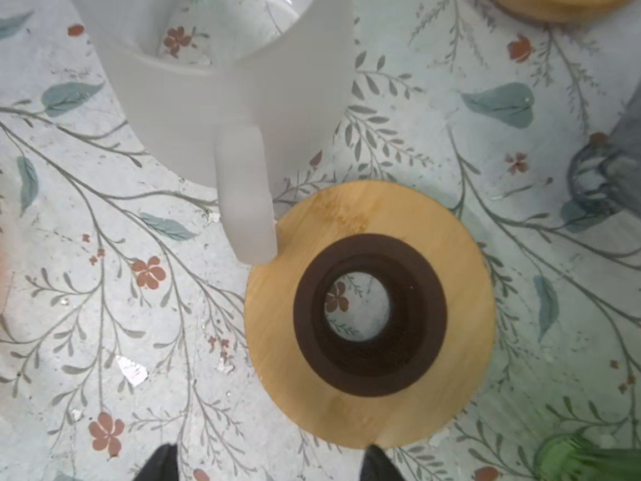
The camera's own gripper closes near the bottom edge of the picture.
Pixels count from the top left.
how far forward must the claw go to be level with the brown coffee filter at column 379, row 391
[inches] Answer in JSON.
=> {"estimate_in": 1.9}
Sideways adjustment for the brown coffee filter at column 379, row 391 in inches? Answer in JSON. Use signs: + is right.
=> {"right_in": 1.8}
